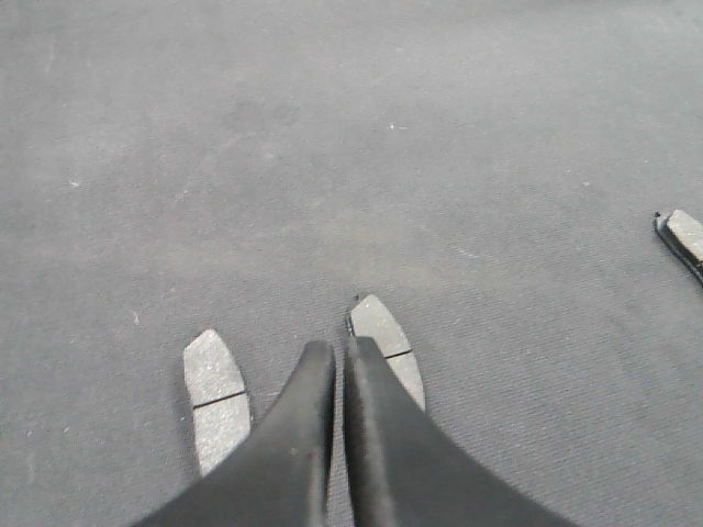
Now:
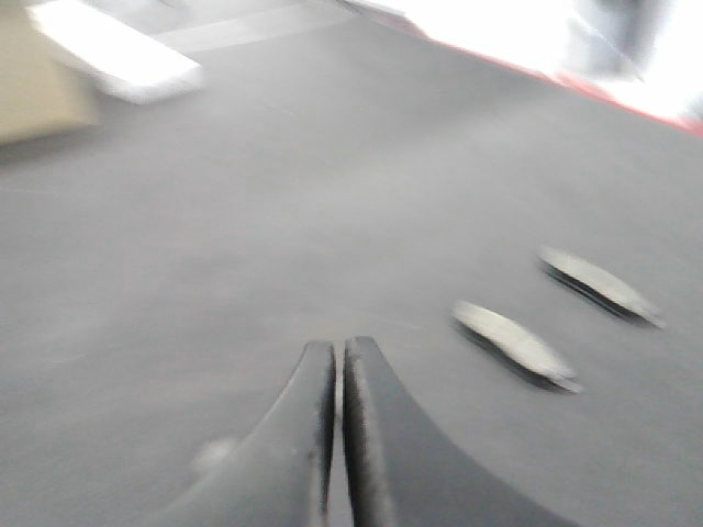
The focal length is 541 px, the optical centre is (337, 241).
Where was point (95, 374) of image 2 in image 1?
[105, 212]
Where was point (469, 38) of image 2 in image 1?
out of view
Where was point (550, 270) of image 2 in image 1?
[666, 234]
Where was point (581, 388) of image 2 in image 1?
[649, 393]
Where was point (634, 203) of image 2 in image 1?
out of view
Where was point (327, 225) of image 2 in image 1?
[409, 98]
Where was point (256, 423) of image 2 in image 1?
[262, 321]
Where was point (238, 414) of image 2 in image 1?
[246, 305]
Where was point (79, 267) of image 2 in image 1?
[117, 76]
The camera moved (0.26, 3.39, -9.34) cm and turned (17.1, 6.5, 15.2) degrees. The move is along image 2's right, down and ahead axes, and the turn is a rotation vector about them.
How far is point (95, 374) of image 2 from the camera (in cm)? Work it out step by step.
Match in image 1: (105, 212)
Lens distortion: small
Corrected for the turn = (105, 212) rotated by (-17.1, -6.5, -15.2) degrees = (38, 457)
Parallax in y = 457 - 374 = 83 px
Pixels from centre = 457 - 241 = 216 px
Depth = (focal length * move down - pixels from centre * move ahead) / parallax = (541 * 3.39 - 216 * (-9.34)) / 83 = (1833.99 - (-2017.44)) / 83 = 3851.43 / 83 = 46.4 cm
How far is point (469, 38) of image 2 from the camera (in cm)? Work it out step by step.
Match in image 1: out of view, so can't triangulate
Depth by eye ≈ 116.8 cm
